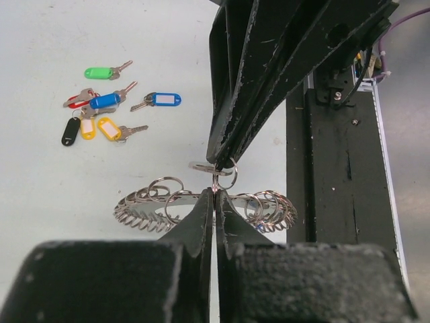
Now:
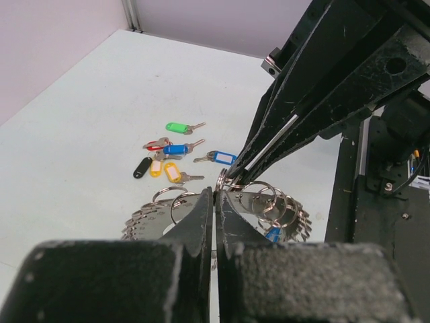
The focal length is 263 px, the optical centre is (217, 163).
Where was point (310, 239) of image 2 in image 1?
[272, 167]
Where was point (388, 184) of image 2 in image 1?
[336, 94]
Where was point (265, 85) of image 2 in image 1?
[192, 0]
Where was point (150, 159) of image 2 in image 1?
[78, 119]
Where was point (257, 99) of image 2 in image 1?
[186, 20]
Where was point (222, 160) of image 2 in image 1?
[164, 102]
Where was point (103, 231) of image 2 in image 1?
[47, 216]
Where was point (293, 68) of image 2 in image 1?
moved
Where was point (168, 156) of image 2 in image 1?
[98, 111]
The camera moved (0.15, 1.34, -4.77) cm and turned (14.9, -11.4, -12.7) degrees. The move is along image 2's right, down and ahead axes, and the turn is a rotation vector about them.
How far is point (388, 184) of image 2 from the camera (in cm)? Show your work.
Same point in image 1: (336, 94)
Lens distortion: small
With the camera's turn undone = (336, 94) rotated by (-14.9, 11.4, 12.7) degrees = (409, 196)
Disparity in x = 409 - 388 = 21 px
Pixels from centre = 409 - 217 = 192 px
Depth = (focal length × move right - pixels from centre × move ahead) / disparity = (263 × 0.15 - 192 × (-4.77)) / 21 = (39.45 - (-915.84)) / 21 = 955.29 / 21 = 45.5 cm
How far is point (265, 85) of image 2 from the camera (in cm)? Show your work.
Same point in image 1: (192, 0)
Lens distortion: small
With the camera's turn undone = (192, 0) rotated by (-14.9, 11.4, 12.7) degrees = (270, 86)
Disparity in x = 270 - 265 = 5 px, too small to triangulate
Estimated depth ≈ 64.6 cm
